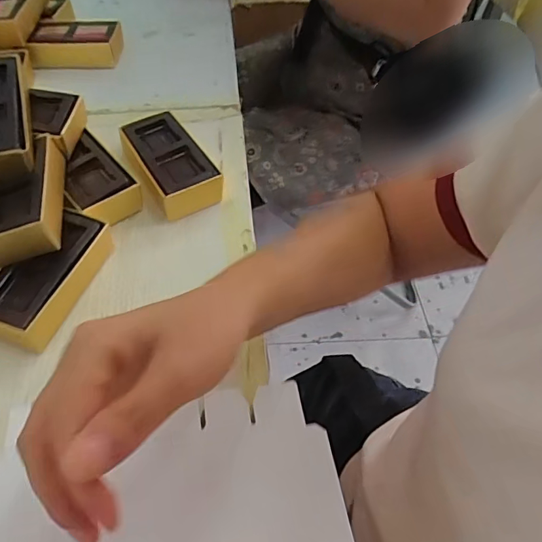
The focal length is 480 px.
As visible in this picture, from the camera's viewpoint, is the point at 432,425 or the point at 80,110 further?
the point at 80,110

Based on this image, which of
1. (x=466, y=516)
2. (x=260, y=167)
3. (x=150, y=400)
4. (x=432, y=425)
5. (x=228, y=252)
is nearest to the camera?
(x=150, y=400)

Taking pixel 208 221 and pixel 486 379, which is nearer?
pixel 486 379

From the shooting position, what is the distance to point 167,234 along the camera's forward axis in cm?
41.8

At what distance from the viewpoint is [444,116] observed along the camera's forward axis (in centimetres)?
80.7

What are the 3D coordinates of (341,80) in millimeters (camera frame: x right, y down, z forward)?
(106, -306, 809)

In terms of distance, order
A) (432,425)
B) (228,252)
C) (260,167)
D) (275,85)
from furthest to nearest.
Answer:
(275,85), (260,167), (228,252), (432,425)

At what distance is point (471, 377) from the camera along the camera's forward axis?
0.819 ft

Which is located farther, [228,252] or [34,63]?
[34,63]

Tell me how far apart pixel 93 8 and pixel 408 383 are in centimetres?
97.7

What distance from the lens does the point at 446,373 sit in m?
0.272

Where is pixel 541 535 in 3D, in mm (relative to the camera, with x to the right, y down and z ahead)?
(102, 102, 197)

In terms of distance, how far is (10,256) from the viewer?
33.7 centimetres

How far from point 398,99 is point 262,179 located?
0.791 feet

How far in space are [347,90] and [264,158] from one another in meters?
0.172

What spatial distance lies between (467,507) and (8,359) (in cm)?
30.6

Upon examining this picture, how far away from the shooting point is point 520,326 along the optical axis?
235 millimetres

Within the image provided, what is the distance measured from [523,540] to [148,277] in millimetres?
292

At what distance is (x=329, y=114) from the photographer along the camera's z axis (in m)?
0.831

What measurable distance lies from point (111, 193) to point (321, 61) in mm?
528

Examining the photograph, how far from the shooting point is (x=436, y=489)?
0.850ft

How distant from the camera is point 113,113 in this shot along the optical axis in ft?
1.693

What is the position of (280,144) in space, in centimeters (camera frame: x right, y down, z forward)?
(0.9, -20.3, 79.5)
